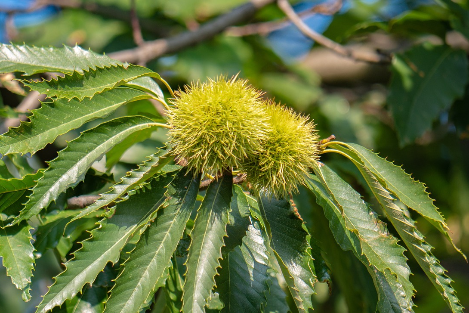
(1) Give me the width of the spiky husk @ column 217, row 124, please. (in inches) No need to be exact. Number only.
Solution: 2
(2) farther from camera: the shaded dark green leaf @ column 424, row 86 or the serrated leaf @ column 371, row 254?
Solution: shaded dark green leaf
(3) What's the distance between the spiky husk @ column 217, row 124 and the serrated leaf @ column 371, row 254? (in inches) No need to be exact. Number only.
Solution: 4
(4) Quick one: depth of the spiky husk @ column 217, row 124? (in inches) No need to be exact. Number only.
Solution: 15
